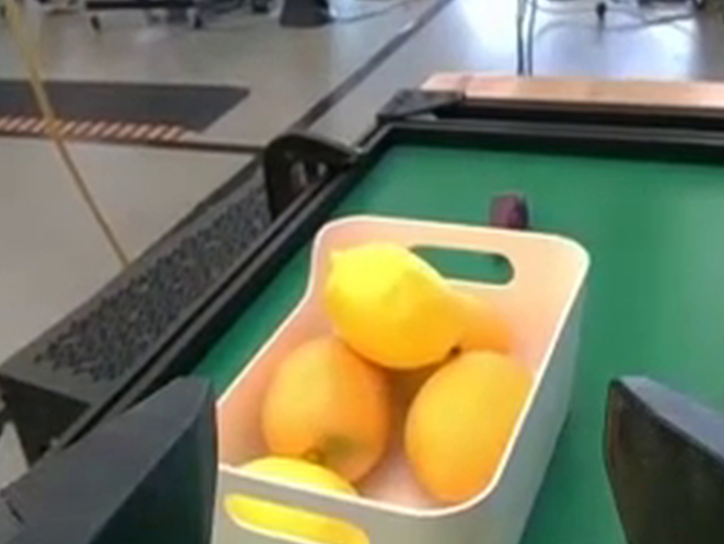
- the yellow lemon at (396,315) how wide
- Just about 5.9 cm.
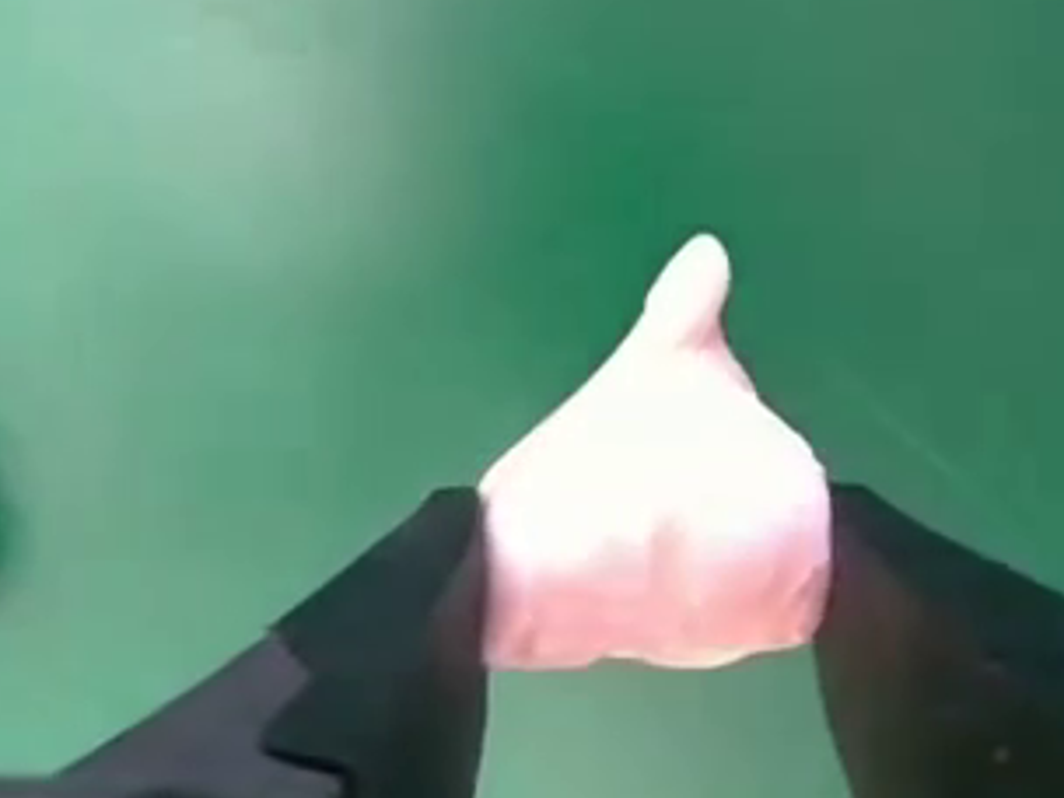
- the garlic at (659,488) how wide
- Just about 2.6 cm.
